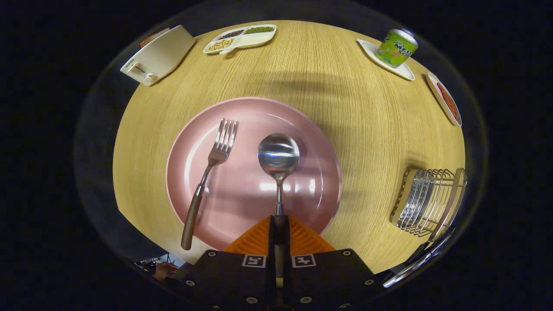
Q: In the actual world, the spoon at x=278, y=155 is how far from pixel x=389, y=91?
A) 6 centimetres B) 23 centimetres C) 12 centimetres D) 45 centimetres
A: B)
Q: Depth to the spoon at x=278, y=155, please.
A) 7 centimetres B) 29 centimetres C) 3 centimetres D) 14 centimetres
A: D)
Q: Going by depth from the camera, is the metal fork at x=207, y=172 the nearer one relative to pixel x=172, y=117?
A) No B) Yes
A: B)
Q: Say the depth of pixel x=346, y=154.
A) 16 centimetres B) 34 centimetres
A: A)
Q: Distance of pixel x=264, y=137 from the lens?
A) 2 centimetres B) 8 centimetres C) 4 centimetres D) 17 centimetres
A: D)
